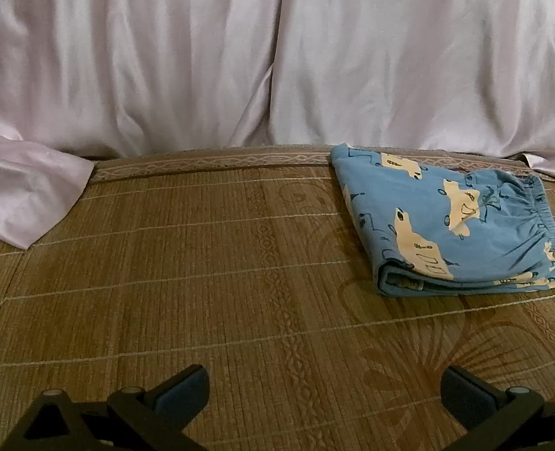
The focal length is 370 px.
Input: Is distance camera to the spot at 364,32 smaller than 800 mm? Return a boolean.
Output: true
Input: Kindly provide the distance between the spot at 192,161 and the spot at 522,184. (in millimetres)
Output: 351 mm
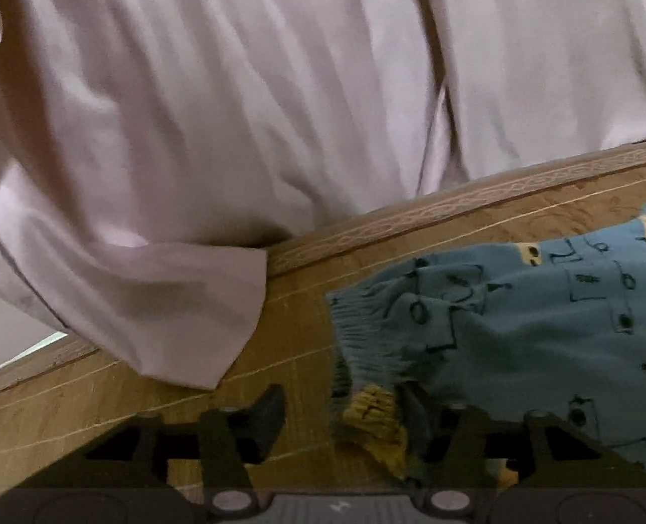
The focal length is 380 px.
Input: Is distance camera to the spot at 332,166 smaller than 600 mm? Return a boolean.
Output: true
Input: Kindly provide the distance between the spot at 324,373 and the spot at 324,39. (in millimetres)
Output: 278 mm
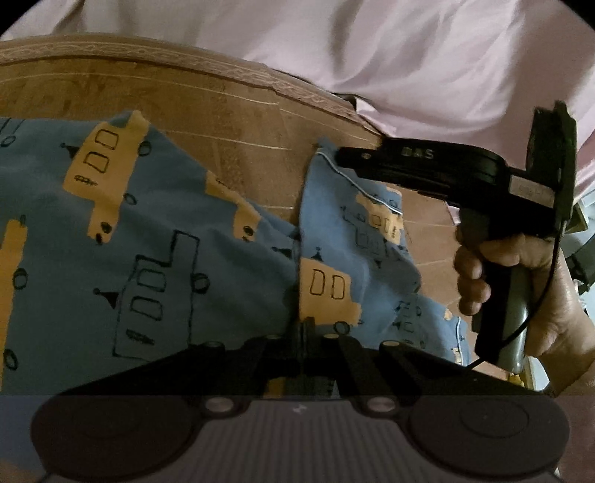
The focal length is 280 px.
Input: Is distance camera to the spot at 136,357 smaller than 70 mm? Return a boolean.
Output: false
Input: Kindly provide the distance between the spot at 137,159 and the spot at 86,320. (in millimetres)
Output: 107 mm
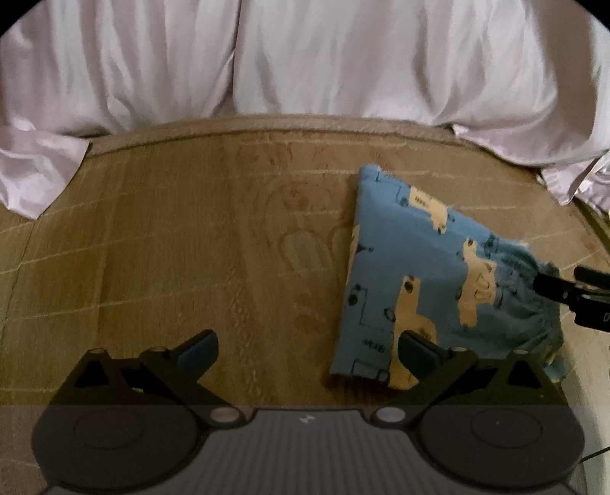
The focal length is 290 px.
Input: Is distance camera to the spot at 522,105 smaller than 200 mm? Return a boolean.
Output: false
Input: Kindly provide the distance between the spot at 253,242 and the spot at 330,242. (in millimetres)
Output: 63 mm
